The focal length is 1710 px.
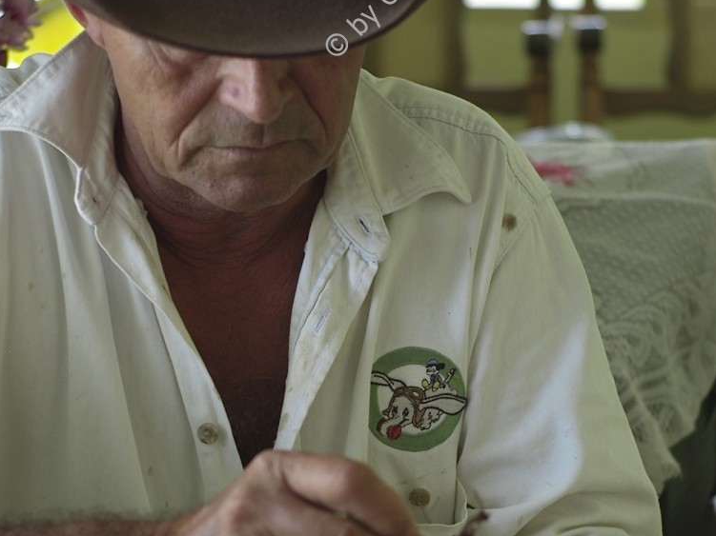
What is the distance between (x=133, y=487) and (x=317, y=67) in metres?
0.38

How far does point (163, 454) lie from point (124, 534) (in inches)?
13.4

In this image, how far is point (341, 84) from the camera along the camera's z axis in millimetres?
1266

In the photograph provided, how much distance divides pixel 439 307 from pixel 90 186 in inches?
11.7

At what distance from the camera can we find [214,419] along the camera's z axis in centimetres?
136

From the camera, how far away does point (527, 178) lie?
57.7 inches

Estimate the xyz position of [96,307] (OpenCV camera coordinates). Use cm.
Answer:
(-21, 3, 138)

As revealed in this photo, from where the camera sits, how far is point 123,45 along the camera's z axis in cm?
129

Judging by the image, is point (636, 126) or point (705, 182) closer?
point (705, 182)

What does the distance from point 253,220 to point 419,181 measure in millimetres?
142

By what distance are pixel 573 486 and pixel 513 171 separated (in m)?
0.29

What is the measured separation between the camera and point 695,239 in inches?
94.4

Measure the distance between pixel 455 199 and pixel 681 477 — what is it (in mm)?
901

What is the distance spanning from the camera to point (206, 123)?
1.26m

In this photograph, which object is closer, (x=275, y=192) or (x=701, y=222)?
(x=275, y=192)

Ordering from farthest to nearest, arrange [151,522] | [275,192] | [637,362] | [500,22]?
[500,22], [637,362], [275,192], [151,522]

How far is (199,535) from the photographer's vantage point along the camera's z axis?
1.00 m

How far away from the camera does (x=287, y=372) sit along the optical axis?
1419 mm

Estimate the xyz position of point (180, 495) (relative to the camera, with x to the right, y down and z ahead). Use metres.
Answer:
(-0.15, 0.19, 1.41)

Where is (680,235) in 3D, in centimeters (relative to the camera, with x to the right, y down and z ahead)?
(45, -5, 238)

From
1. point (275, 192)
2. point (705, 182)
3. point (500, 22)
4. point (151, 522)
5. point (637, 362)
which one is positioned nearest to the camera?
point (151, 522)

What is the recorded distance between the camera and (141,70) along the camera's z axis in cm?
128

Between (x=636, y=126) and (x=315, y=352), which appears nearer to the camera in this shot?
(x=315, y=352)
